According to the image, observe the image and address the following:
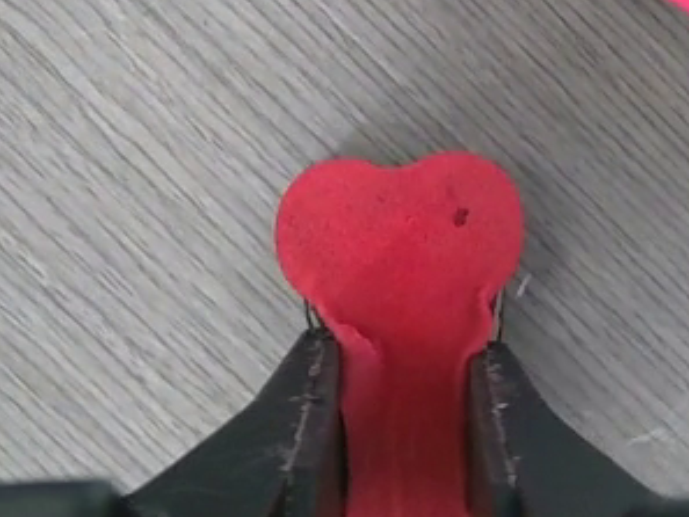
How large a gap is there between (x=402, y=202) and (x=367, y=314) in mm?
18

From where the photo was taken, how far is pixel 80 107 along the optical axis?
0.17 m

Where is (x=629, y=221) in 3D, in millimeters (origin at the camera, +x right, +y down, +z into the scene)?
(49, -6, 152)

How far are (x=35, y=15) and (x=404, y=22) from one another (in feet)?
0.21

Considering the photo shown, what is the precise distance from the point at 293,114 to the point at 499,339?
53 millimetres

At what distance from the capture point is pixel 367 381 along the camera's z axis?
5.41 inches

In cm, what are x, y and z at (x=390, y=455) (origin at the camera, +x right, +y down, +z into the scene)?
(0.7, 3.0, 13.7)

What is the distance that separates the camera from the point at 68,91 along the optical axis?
6.52 inches

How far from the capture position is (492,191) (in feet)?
0.45

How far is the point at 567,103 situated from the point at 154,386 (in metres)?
0.09

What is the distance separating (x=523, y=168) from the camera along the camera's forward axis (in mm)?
154

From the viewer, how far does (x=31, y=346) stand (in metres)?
0.17

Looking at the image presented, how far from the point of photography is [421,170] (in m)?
0.14

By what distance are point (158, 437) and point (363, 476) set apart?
4.9cm

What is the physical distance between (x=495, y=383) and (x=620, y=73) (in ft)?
0.21

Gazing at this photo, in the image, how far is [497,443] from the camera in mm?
100

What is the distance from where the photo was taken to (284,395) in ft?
0.38

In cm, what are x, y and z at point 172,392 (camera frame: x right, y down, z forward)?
(-3.1, 2.4, 16.8)
